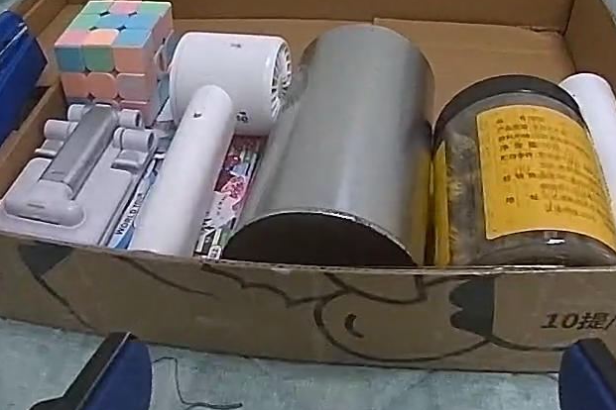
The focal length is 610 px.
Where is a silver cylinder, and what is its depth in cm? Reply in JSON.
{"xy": [339, 190], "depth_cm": 23.4}
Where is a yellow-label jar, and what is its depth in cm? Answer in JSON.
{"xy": [516, 172], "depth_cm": 24.0}
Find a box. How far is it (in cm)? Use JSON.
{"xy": [483, 12], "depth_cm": 50.6}
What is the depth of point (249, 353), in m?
0.248
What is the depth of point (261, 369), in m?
0.251
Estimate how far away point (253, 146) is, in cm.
33.0
